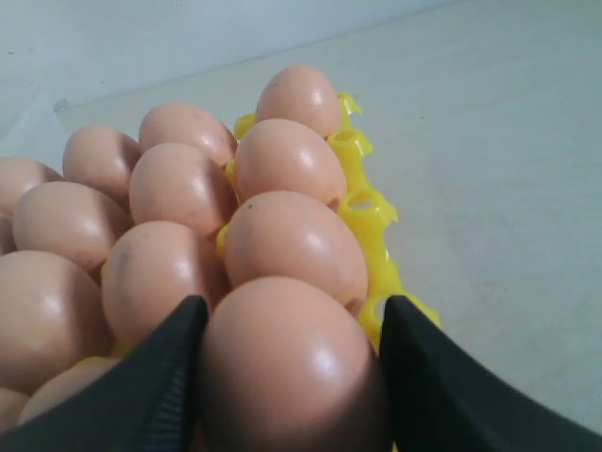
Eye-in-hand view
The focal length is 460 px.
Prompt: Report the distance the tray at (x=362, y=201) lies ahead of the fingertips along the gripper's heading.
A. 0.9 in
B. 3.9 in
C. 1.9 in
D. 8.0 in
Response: C. 1.9 in

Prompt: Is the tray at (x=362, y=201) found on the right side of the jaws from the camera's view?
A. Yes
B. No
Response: A. Yes

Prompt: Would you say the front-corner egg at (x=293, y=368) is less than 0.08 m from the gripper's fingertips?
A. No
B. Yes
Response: B. Yes

